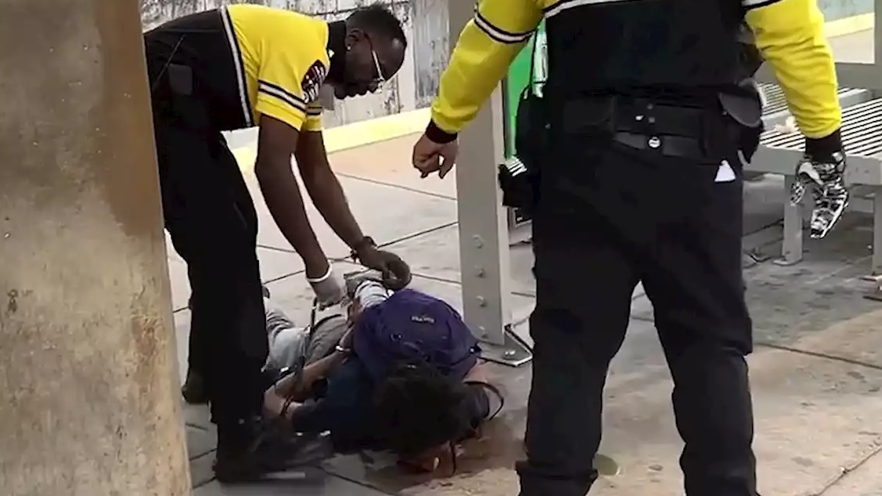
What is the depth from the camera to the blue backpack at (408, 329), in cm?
397.1
